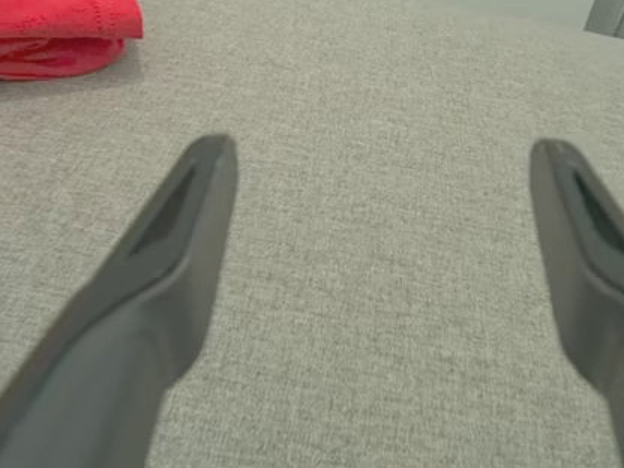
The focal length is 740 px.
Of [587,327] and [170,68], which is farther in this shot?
[170,68]

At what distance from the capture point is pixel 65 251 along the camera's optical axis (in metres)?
0.25

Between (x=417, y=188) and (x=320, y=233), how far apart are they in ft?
0.16

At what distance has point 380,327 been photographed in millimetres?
240

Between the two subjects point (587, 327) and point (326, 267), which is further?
point (326, 267)

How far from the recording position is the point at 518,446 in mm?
218

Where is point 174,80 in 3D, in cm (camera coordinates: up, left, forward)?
(7.0, 6.2, 32.8)

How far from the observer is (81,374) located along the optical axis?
2.83 inches

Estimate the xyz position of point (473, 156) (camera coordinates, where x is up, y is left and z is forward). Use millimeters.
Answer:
(33, -69, 309)

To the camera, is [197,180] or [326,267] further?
[326,267]

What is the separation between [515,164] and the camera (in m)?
0.31

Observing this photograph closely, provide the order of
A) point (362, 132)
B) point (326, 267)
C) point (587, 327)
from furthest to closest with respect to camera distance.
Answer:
point (362, 132) → point (326, 267) → point (587, 327)

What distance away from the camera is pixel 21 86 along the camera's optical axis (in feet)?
1.03

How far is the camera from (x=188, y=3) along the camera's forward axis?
392mm

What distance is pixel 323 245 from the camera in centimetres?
26.2

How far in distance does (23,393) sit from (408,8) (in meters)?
0.40

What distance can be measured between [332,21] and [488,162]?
0.460ft

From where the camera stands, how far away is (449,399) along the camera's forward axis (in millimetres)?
225

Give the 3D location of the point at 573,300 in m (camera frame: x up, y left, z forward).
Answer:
(-0.008, -0.030, 0.086)

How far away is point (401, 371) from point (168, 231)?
0.505ft

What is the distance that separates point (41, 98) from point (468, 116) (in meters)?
0.19

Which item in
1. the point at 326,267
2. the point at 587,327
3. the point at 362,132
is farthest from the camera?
the point at 362,132

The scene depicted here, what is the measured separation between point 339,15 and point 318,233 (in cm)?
18.7
